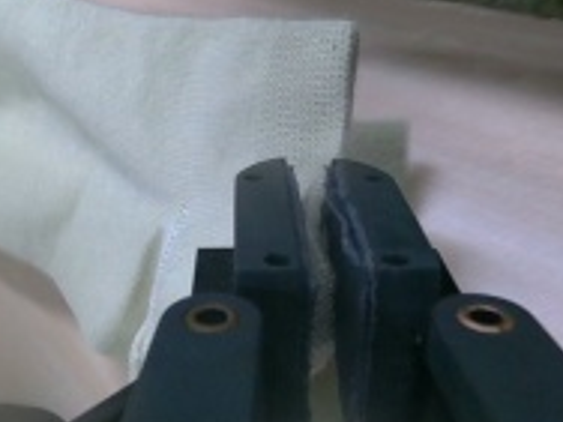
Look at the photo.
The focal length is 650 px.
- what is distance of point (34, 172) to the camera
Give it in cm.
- 17.8 cm
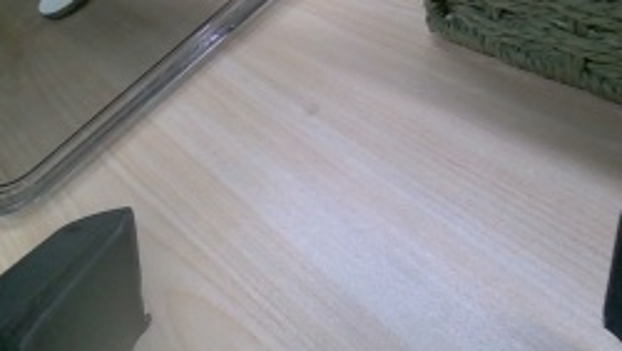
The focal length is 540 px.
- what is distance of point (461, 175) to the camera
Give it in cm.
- 16.0 cm
